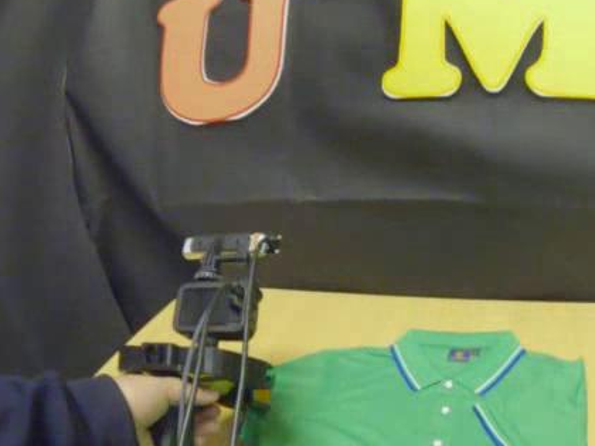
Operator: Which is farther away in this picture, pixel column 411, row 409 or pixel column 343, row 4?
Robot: pixel column 343, row 4
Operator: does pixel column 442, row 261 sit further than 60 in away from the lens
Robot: no
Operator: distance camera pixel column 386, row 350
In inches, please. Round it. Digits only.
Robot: 23
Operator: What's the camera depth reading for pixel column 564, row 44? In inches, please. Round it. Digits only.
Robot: 20
